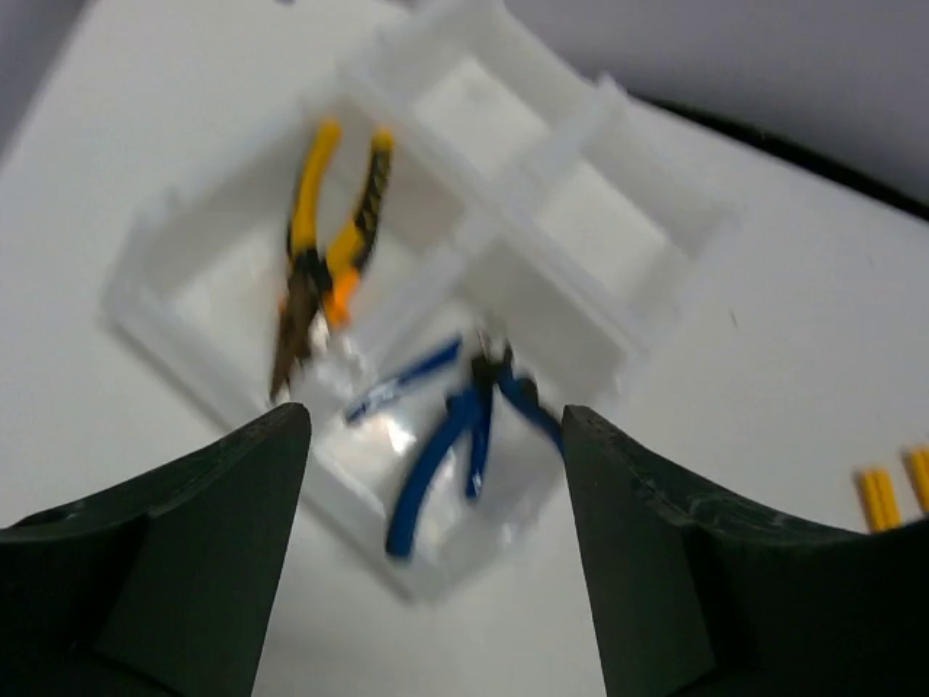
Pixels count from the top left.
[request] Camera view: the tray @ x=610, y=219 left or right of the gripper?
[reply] My answer: right.
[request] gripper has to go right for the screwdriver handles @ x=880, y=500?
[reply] Yes.
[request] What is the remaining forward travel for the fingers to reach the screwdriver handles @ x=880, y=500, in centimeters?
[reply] Estimated 10.8 centimeters.
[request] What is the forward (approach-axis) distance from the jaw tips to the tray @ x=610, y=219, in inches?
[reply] About 11.0 inches along the axis.
